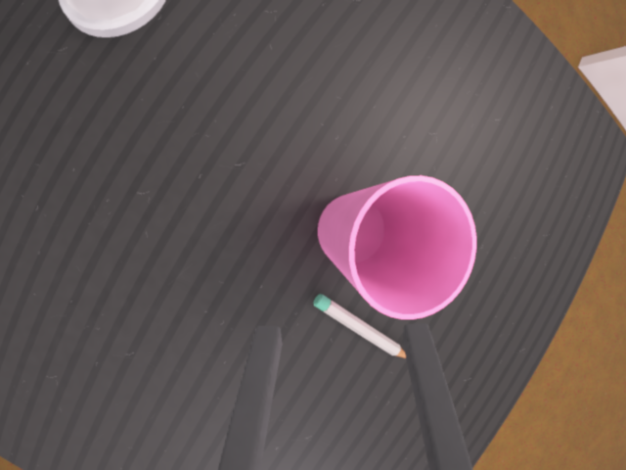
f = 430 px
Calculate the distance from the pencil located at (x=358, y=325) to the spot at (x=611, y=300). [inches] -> 59.6 in.
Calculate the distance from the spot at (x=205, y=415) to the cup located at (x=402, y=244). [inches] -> 8.5 in.
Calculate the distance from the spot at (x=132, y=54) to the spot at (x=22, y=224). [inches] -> 6.1 in.
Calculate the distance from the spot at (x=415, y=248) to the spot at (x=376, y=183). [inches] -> 2.8 in.
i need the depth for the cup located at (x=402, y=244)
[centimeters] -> 31.9 cm.
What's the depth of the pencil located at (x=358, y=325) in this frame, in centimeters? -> 34.3 cm.
